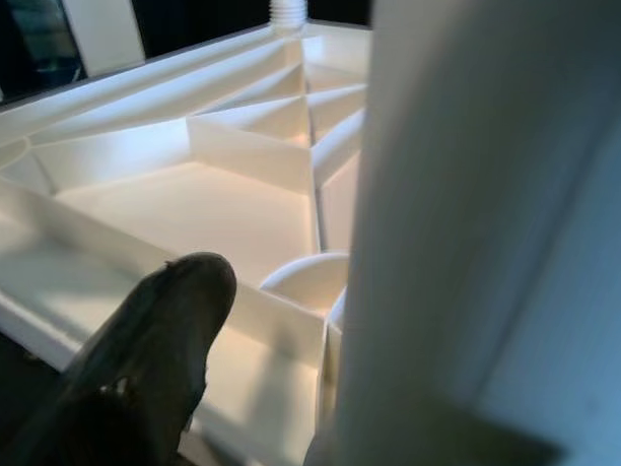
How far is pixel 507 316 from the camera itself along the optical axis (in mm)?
58

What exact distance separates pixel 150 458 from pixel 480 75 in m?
0.078

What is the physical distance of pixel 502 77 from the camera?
0.199ft

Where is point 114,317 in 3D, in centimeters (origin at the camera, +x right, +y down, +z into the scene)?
(-3.3, 1.4, 6.8)

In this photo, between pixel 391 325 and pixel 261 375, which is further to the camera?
pixel 261 375

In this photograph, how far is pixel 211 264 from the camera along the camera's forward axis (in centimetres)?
8.4

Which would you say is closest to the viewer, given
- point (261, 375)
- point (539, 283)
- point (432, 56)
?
point (539, 283)

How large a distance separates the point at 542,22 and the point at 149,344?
75 mm

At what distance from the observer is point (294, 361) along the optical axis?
12.8 centimetres

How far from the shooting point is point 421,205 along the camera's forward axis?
0.067 m

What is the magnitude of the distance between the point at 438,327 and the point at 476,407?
1.4cm

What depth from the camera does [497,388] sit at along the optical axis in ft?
0.200

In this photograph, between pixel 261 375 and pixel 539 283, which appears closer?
pixel 539 283

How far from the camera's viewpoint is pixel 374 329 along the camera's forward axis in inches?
2.91

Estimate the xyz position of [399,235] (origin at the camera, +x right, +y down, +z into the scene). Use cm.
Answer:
(1.5, 0.0, 7.0)

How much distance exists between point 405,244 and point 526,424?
0.032m

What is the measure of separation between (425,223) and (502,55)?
28mm

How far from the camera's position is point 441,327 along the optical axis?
0.063 m

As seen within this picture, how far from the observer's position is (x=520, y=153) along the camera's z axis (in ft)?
0.174

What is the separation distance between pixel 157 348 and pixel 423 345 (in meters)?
0.043

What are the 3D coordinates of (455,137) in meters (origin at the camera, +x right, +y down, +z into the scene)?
(0.023, -0.015, 0.064)

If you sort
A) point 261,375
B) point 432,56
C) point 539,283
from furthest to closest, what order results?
point 261,375 > point 432,56 > point 539,283
